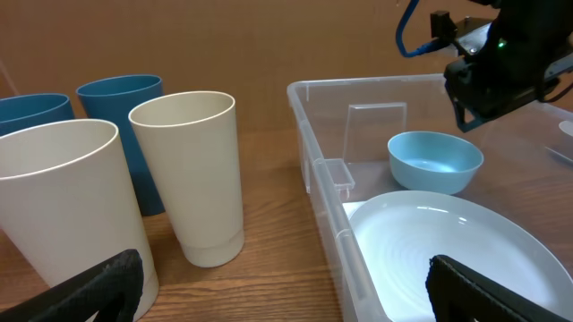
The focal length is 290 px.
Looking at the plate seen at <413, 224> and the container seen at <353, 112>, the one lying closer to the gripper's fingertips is the plate.
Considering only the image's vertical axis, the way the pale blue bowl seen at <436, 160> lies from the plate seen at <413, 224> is up.
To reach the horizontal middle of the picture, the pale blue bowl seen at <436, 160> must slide left.
